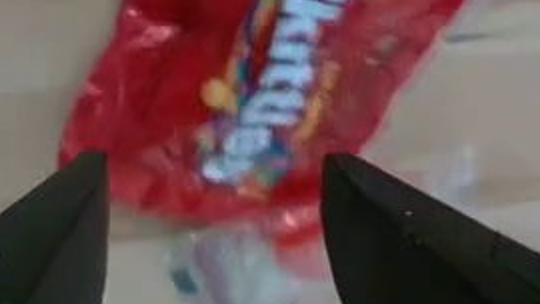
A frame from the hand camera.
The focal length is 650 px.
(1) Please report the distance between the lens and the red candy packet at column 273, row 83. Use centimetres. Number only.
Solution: 13.6
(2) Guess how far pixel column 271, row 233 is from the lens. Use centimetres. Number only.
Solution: 16.4
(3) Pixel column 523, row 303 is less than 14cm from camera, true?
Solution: Yes
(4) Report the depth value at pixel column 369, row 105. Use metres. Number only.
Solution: 0.149
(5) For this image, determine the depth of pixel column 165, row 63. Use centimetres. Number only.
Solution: 13.2
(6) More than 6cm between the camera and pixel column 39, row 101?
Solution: Yes
